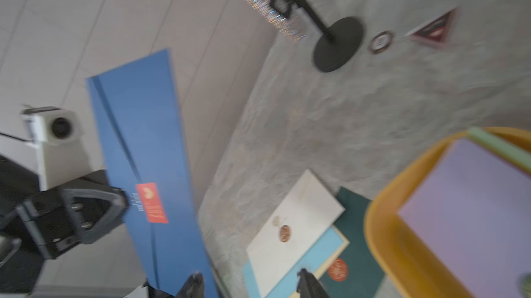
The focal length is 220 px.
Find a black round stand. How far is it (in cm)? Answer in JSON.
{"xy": [335, 52], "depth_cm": 46.9}
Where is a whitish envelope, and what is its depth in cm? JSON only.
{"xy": [309, 209], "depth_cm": 40.5}
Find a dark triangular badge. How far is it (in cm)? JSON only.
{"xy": [431, 34], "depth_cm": 33.7}
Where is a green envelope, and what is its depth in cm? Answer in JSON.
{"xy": [352, 292], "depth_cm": 30.6}
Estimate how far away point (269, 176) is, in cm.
52.2
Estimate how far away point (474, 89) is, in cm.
27.5
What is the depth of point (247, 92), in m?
0.78
